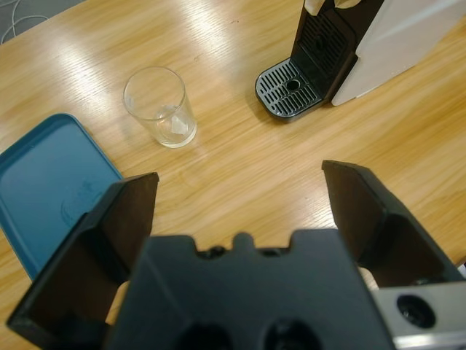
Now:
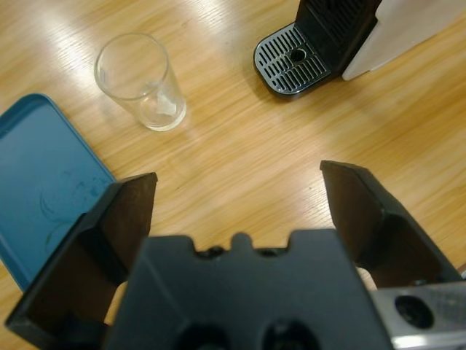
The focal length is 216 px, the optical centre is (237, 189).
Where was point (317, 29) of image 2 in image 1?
[309, 64]
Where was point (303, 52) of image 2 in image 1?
[298, 83]
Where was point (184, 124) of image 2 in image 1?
[194, 142]
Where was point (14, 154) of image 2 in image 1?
[39, 166]
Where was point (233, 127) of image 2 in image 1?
[237, 145]
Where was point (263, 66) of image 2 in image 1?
[263, 94]
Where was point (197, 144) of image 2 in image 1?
[205, 159]
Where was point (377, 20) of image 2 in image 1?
[358, 57]
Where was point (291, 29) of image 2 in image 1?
[287, 63]
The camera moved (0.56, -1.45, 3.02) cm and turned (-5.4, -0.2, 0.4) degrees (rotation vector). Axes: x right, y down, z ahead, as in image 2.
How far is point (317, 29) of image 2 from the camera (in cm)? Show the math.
Match in image 1: (309, 64)
Lens distortion: small
Without the rotation = (309, 64) rotated by (5.4, 0.2, -0.4) degrees = (313, 34)
Disparity in y = 34 - 29 = 5 px, too small to triangulate
Estimated depth: about 23.7 cm
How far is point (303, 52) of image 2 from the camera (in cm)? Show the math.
Match in image 1: (298, 83)
Lens distortion: small
Without the rotation = (298, 83) rotated by (5.4, 0.2, -0.4) degrees = (301, 56)
Disparity in y = 56 - 52 = 4 px, too small to triangulate
Estimated depth: about 25.9 cm
